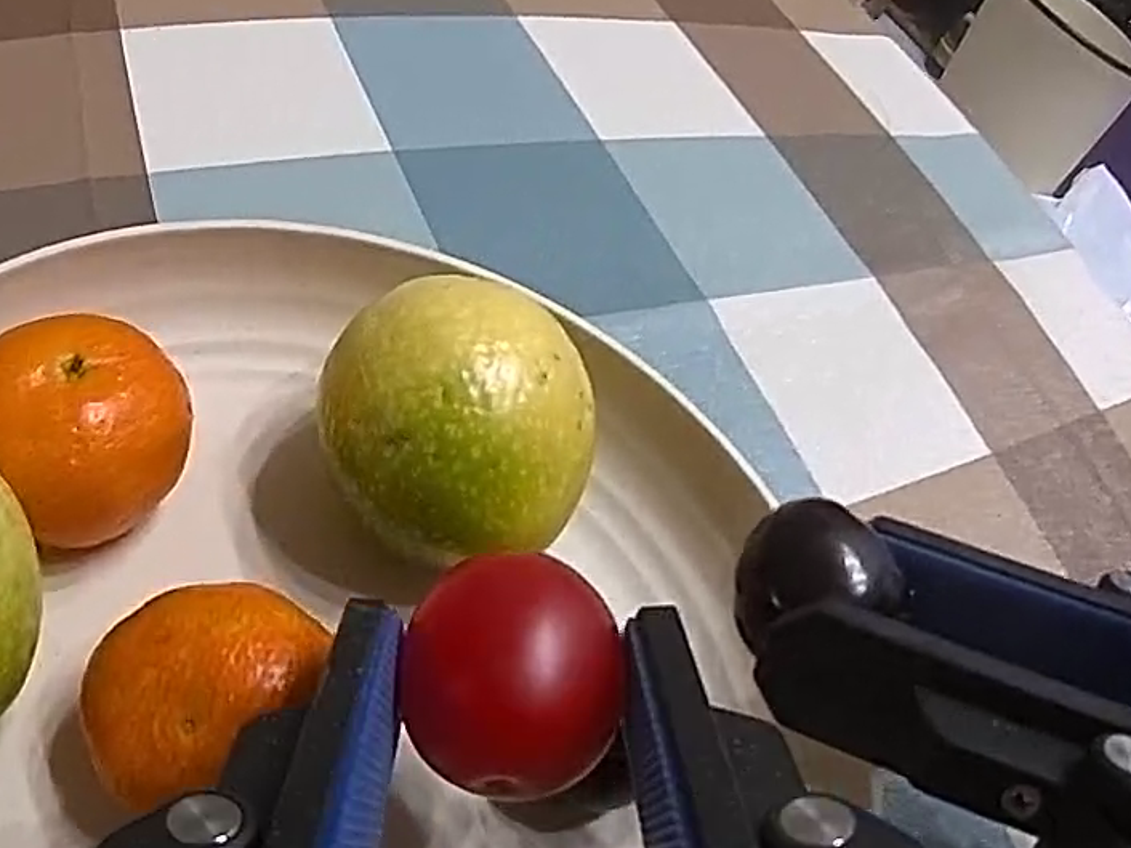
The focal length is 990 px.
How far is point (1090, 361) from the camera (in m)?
0.341
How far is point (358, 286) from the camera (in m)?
0.225
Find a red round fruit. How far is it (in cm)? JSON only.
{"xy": [513, 696], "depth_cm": 12.5}
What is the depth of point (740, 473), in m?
0.212
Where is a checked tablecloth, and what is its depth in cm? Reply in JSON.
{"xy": [377, 93], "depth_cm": 31.2}
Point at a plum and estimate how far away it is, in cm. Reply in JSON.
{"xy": [809, 569], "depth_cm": 14.2}
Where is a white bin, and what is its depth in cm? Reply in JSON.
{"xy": [1045, 48], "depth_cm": 116.8}
